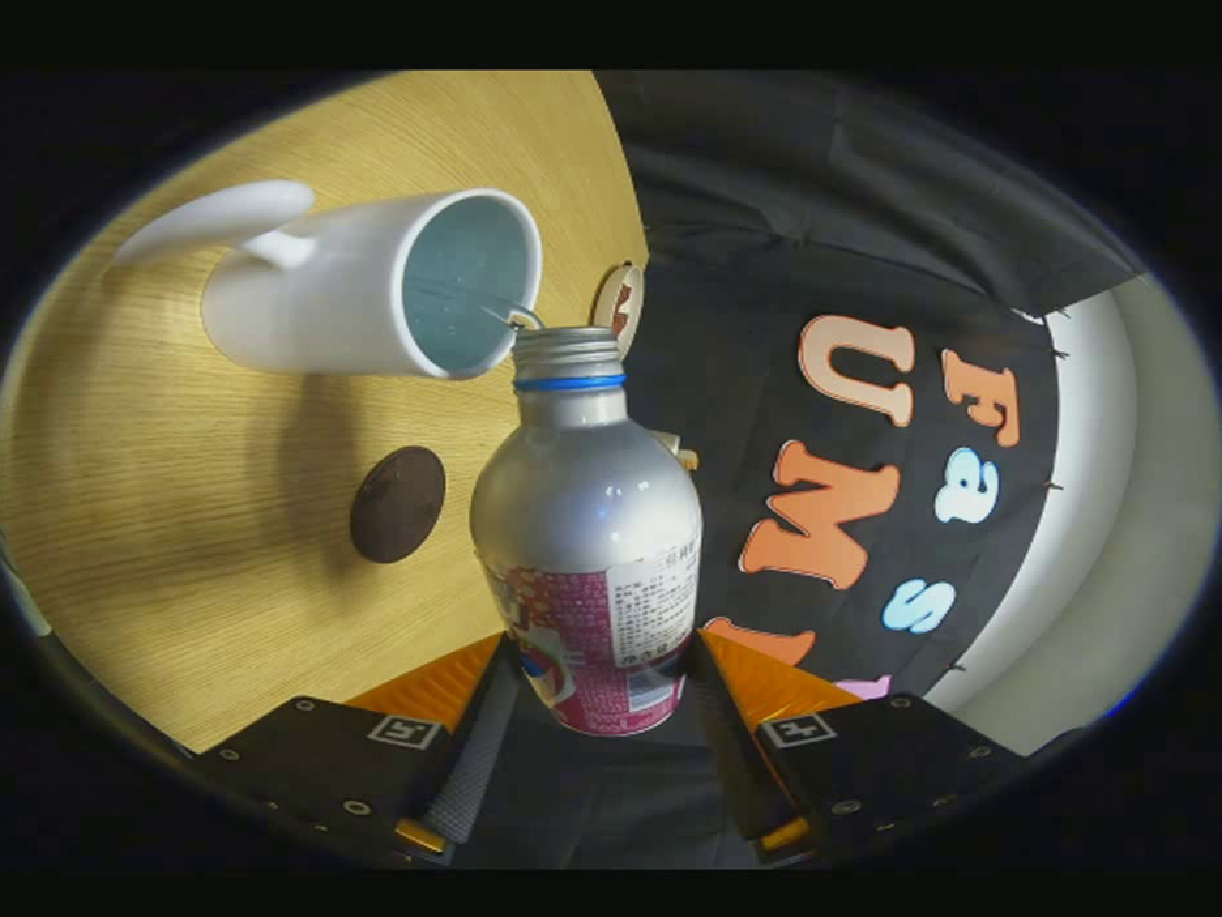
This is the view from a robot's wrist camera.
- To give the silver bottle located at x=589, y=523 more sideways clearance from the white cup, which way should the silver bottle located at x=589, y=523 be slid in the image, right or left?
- Right.
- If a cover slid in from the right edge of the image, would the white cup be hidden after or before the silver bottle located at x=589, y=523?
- After.
